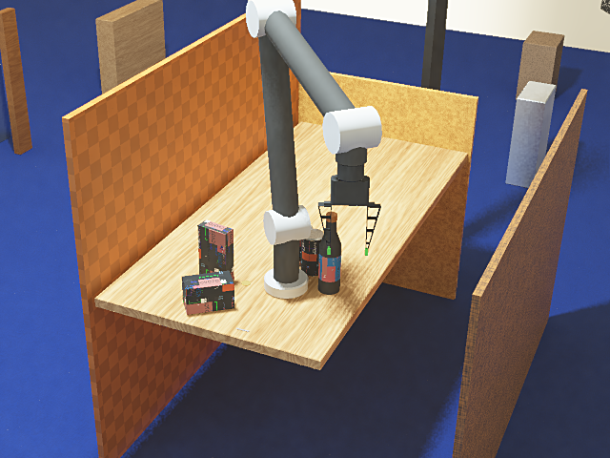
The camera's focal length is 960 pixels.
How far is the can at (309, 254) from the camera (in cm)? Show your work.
Physical size ≈ 13.1 cm
Endpoints: (307, 275), (313, 228)
Apparent size = √((313 − 307)² + (275 − 228)²) = 47 px
Distance = focal length × physical size ÷ apparent size = 960 × 13.1 ÷ 47 = 267.6 cm
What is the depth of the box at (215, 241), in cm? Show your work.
Physical size ≈ 13.6 cm
Endpoints: (215, 222), (216, 271)
Apparent size = √((216 − 215)² + (271 − 222)²) = 49 px
Distance = focal length × physical size ÷ apparent size = 960 × 13.6 ÷ 49 = 266.4 cm
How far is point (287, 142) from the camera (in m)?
2.44
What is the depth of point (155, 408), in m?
3.08
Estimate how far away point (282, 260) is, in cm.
255.1
